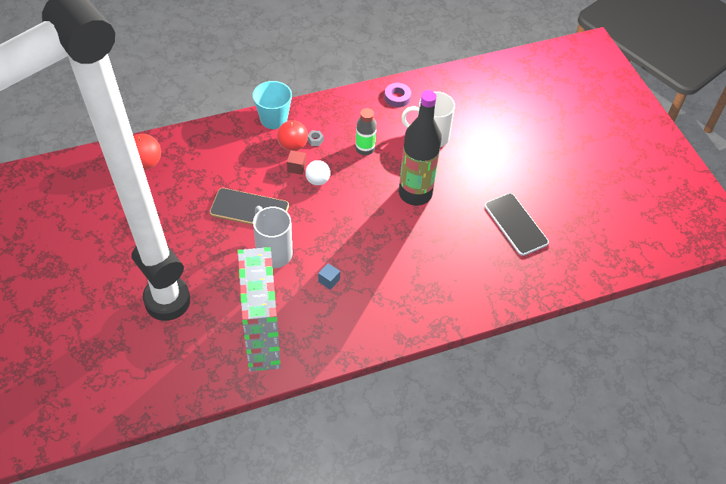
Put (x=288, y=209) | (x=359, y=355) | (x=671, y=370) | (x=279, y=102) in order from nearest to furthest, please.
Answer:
(x=359, y=355) → (x=288, y=209) → (x=279, y=102) → (x=671, y=370)

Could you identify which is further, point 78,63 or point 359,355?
point 359,355

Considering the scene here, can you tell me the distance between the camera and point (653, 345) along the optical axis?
265.6 centimetres

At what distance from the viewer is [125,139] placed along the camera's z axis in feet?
4.588

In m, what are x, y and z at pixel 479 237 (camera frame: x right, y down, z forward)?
(0.252, -0.011, 1.958)

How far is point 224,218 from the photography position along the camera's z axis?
6.422 ft

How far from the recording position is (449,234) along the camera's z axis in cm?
195.8

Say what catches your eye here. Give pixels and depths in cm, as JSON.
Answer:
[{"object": "box", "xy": [259, 308], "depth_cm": 160.3}]

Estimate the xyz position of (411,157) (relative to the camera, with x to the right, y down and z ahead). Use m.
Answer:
(0.101, -0.175, 1.882)

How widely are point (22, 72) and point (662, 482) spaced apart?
1931 mm

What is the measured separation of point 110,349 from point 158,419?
0.598ft

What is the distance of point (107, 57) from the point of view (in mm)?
1277

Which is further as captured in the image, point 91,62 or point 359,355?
point 359,355

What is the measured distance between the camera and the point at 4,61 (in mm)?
1213

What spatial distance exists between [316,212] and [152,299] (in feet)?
1.331

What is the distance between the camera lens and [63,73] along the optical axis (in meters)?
3.206

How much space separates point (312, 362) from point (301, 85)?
5.431ft

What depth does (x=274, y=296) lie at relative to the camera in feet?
5.316
